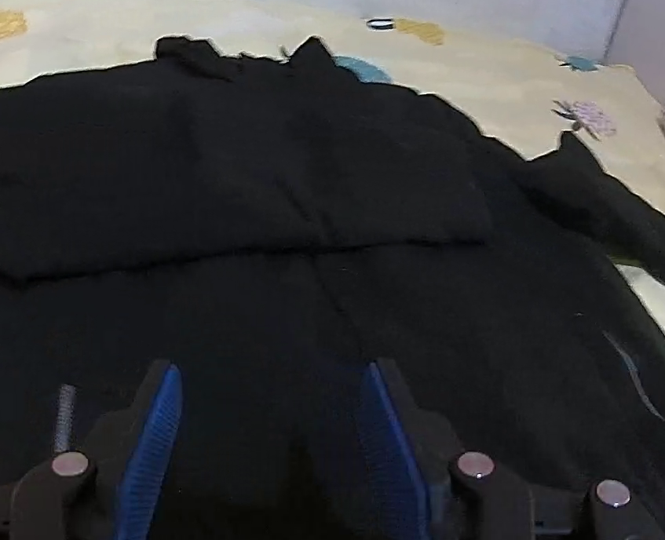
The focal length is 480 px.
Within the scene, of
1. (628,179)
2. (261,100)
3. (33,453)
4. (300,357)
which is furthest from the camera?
(628,179)

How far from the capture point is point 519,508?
6.8 cm

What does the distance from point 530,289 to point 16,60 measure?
23.90 inches

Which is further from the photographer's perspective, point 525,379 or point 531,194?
point 531,194

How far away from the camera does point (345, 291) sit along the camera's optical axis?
0.288 m

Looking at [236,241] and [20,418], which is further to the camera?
[236,241]

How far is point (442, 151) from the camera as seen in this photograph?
396mm

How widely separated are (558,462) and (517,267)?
0.556 ft

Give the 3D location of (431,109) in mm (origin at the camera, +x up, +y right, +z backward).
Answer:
(177, 114, -512)

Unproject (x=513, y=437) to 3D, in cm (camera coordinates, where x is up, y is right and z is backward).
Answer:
(-8.7, 9.6, -22.8)

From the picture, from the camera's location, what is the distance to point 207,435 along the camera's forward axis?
0.197 m

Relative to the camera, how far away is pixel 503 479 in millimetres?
75

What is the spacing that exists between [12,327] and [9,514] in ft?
0.577

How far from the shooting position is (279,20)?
0.694m

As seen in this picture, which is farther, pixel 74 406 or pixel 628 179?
pixel 628 179

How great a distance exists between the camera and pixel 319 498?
18.8 cm

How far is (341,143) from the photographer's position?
369 millimetres

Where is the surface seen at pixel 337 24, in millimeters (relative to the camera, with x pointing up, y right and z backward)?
(414, 19, -745)

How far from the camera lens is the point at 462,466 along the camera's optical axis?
7.9cm

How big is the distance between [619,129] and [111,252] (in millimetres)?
957

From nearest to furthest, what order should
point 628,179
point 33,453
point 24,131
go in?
point 33,453 → point 24,131 → point 628,179

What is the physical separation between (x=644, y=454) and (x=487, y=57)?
31.78 inches
